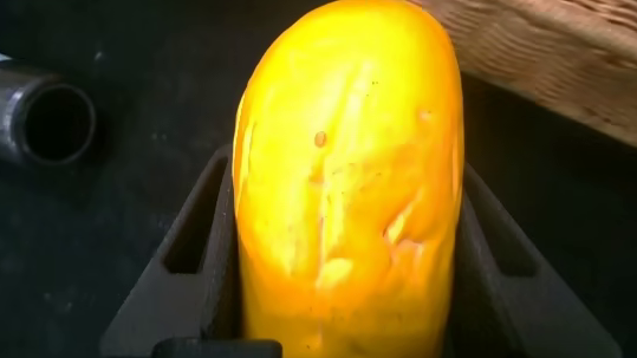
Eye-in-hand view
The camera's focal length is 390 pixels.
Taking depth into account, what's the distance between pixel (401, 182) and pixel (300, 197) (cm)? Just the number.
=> 2.2
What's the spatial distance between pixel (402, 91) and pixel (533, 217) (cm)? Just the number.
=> 14.7
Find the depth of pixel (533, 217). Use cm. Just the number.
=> 19.7
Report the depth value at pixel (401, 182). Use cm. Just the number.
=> 8.6
